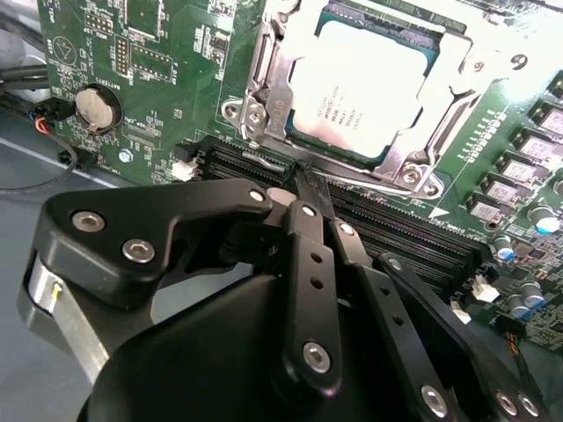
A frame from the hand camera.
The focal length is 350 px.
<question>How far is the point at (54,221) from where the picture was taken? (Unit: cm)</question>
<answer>Roughly 7.0 cm.</answer>
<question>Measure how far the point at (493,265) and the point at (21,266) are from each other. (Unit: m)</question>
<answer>Roughly 0.202 m.</answer>
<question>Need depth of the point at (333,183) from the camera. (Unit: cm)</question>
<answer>Roughly 16.5 cm.</answer>
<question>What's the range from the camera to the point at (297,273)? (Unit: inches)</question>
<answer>Roughly 3.3 in.</answer>
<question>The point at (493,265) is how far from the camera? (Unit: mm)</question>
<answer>Roughly 152 mm.</answer>
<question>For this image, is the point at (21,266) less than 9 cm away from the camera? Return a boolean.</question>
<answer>False</answer>
